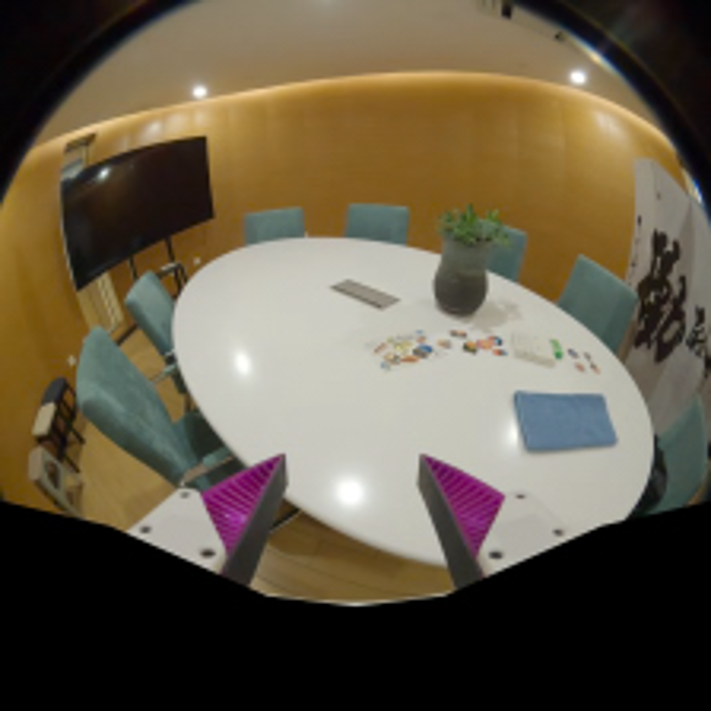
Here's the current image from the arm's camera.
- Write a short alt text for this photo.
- A wide-angle view of a meeting room with a white oval table, teal chairs and a potted plant, seen from behind a gripper.
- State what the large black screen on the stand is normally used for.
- Displaying videos or presentations.
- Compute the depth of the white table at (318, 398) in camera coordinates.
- about 67.8 centimetres
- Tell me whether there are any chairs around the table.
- Yes, there are.
